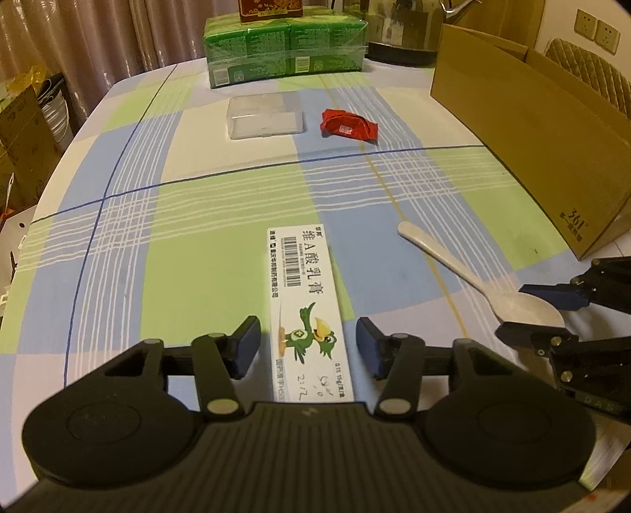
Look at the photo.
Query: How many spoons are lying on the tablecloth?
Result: Just one
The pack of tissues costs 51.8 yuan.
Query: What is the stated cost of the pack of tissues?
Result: 51.8 yuan
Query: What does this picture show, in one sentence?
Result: A black gripper reaches towards a slim white box on a table with a checked cloth, with a spoon, a red packet, green packs and a cardboard box around it.
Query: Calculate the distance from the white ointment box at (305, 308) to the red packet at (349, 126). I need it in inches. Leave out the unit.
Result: 8.4
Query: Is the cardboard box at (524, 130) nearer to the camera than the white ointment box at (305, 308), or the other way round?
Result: white ointment box
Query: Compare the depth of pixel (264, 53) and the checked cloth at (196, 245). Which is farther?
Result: pixel (264, 53)
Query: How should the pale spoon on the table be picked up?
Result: Grip it gently by the middle of its handle and keep it level while lifting.
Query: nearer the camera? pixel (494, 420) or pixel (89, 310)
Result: pixel (494, 420)
